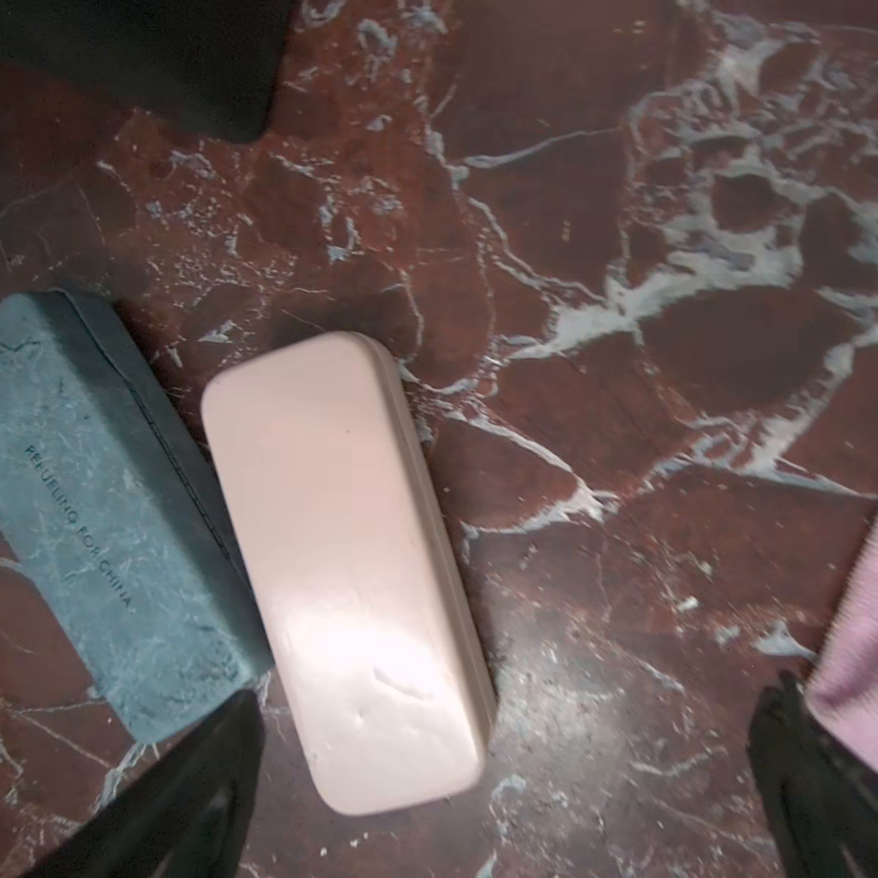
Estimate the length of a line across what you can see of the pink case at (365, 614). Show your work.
Physical span ≈ 16.4 cm
Opposite edges: (285, 348), (422, 802)
Span in the image = √((422 - 285)² + (802 - 348)²) = 474 px
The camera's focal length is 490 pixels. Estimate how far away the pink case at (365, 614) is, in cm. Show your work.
Distance = focal length × physical span / span in the image = 490 × 16.4 / 474 = 17.0 cm
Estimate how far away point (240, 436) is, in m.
0.181
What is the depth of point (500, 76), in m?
0.190
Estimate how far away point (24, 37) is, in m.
0.155
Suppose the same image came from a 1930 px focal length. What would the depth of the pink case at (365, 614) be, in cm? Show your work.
Distance = focal length × physical span / span in the image = 1930 × 16.4 / 474 = 66.8 cm
